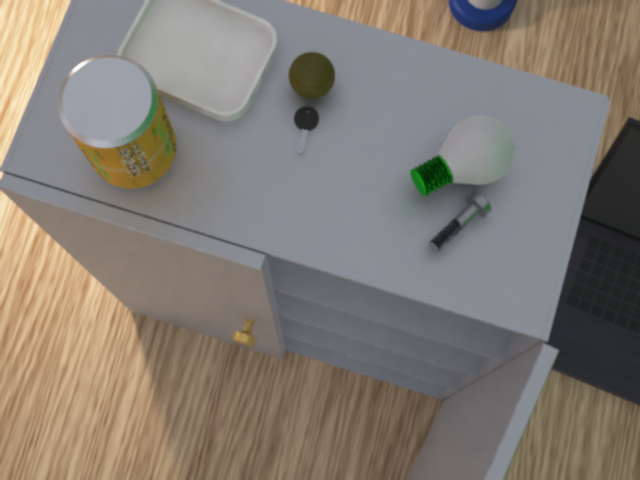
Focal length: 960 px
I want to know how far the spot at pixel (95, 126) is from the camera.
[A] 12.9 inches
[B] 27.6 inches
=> [B] 27.6 inches
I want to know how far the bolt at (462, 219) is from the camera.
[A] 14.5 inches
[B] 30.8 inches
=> [B] 30.8 inches
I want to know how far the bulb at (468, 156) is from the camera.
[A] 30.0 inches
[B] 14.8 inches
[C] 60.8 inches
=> [A] 30.0 inches
